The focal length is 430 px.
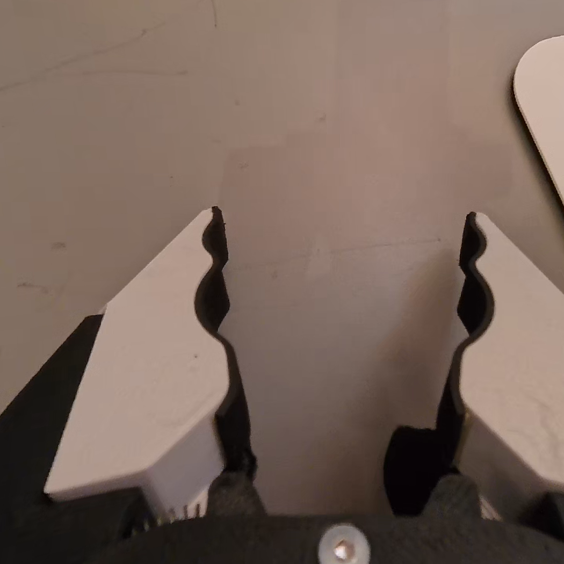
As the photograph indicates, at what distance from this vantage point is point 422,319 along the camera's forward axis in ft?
0.489

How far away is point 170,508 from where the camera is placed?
0.233ft

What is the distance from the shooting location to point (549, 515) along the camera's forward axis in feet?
0.186

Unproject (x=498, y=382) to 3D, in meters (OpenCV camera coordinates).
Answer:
(0.038, 0.017, 0.072)

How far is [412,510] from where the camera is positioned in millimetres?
134

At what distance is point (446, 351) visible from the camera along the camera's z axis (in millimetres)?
146

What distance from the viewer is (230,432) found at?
76mm

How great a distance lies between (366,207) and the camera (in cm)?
16.1

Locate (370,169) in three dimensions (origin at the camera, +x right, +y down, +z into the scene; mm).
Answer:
(36, -45, 164)

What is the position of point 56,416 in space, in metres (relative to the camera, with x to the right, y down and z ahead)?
(-0.034, 0.021, 0.076)

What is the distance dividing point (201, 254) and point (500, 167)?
125 millimetres

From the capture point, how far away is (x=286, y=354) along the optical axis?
150 mm

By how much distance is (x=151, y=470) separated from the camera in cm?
6.7
